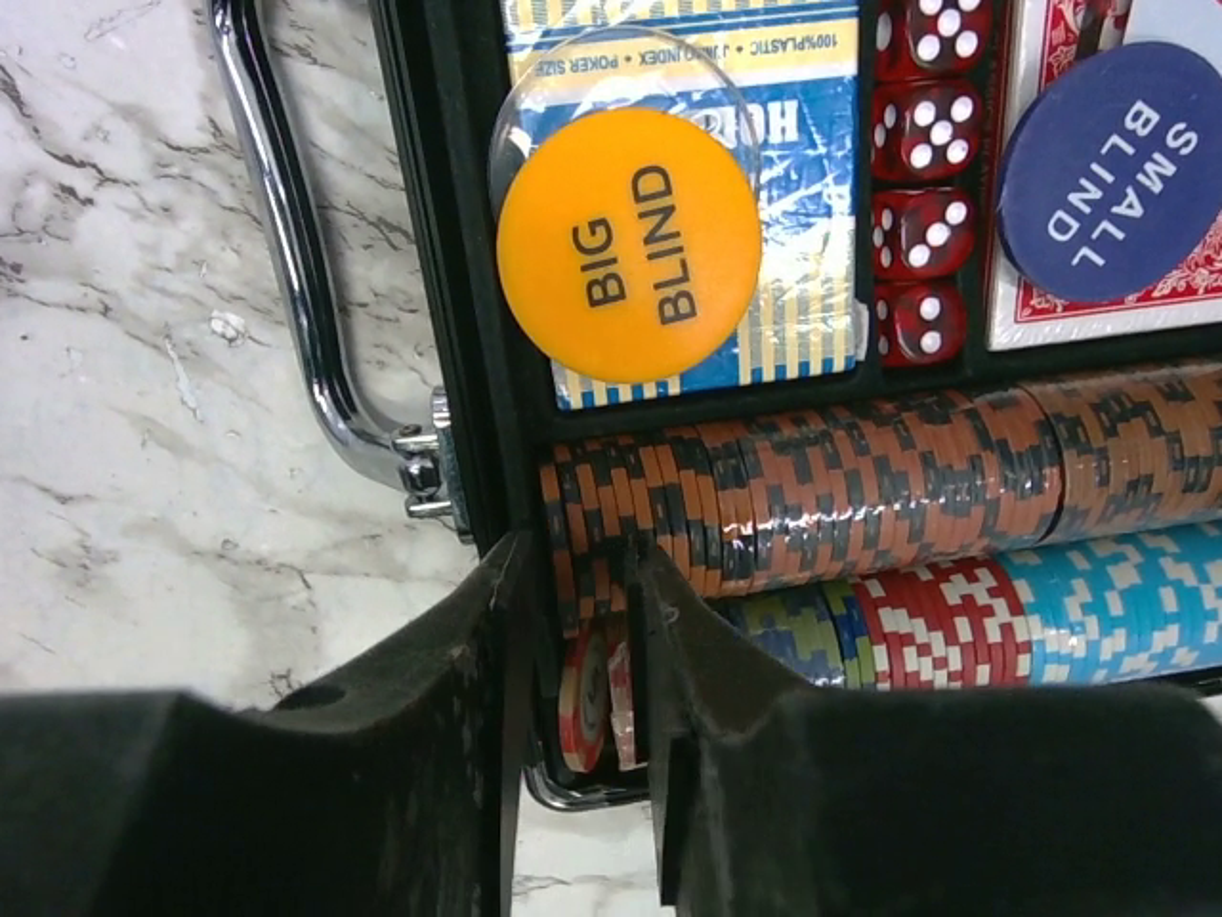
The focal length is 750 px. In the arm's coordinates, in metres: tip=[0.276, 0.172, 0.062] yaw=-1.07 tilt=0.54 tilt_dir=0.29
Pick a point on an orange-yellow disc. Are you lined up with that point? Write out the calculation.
Orange-yellow disc: pixel (631, 243)
Where the gripper would land: (586, 557)
Gap right in the picture ≈ 0.010 m
Gap up in the picture ≈ 0.060 m
Picture right, in the arm's axes = (cos(yaw), sin(yaw)) = (cos(-1.07), sin(-1.07)) = (0.480, -0.877)
Picture up, in the arm's axes = (-sin(yaw), cos(yaw)) = (0.877, 0.480)
Move = gap right × picture right + gap up × picture up = 0.010 × (0.480, -0.877) + 0.060 × (0.877, 0.480) = (0.057, 0.020) m
New position = tip + move = (0.276, 0.172) + (0.057, 0.020) = (0.333, 0.192) m
Length of the move = √(0.057² + 0.020²) = 0.060 m
Lined up (within 0.02 m)? 0.060 ≥ 0.02, so no
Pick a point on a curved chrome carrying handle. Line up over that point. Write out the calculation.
Curved chrome carrying handle: pixel (409, 459)
Where the gripper would land: (586, 557)
Gap right in the picture ≈ -0.035 m
Gap up in the picture ≈ 0.018 m
Picture right, in the arm's axes = (cos(yaw), sin(yaw)) = (cos(-1.07), sin(-1.07)) = (0.480, -0.877)
Picture up, in the arm's axes = (-sin(yaw), cos(yaw)) = (0.877, 0.480)
Move = gap right × picture right + gap up × picture up = -0.035 × (0.480, -0.877) + 0.018 × (0.877, 0.480) = (-0.001, 0.039) m
New position = tip + move = (0.276, 0.172) + (-0.001, 0.039) = (0.275, 0.211) m
Length of the move = √((-0.001)² + 0.039²) = 0.039 m
Already lined up (within 0.02 m)? 0.039 ≥ 0.02, so no
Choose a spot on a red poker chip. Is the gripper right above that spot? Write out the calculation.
Red poker chip: pixel (583, 686)
Where the gripper would land: (586, 557)
Gap right in the picture ≈ -0.002 m
Gap up in the picture ≈ -0.034 m
Picture right, in the arm's axes = (cos(yaw), sin(yaw)) = (cos(-1.07), sin(-1.07)) = (0.480, -0.877)
Picture up, in the arm's axes = (-sin(yaw), cos(yaw)) = (0.877, 0.480)
Move = gap right × picture right + gap up × picture up = -0.002 × (0.480, -0.877) + (-0.034) × (0.877, 0.480) = (-0.031, -0.015) m
New position = tip + move = (0.276, 0.172) + (-0.031, -0.015) = (0.245, 0.157) m
Length of the move = √((-0.031)² + (-0.015)²) = 0.034 m
Lined up (within 0.02 m)? 0.034 ≥ 0.02, so no
